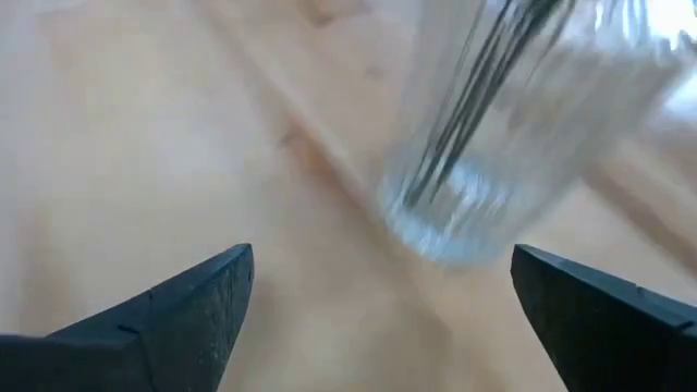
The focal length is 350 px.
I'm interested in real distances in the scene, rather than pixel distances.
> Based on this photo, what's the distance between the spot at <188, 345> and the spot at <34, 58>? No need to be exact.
As the crow flies, the spot at <188, 345> to the spot at <34, 58> is 0.18 metres.
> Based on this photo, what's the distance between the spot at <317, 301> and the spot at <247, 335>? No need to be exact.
As the crow flies, the spot at <317, 301> to the spot at <247, 335> is 0.02 metres.
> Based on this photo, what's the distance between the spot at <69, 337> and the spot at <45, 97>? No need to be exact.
As the crow flies, the spot at <69, 337> to the spot at <45, 97> is 0.15 metres.
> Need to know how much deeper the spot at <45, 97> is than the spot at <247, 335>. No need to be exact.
The spot at <45, 97> sits deeper in the scene than the spot at <247, 335>, by 0.05 metres.
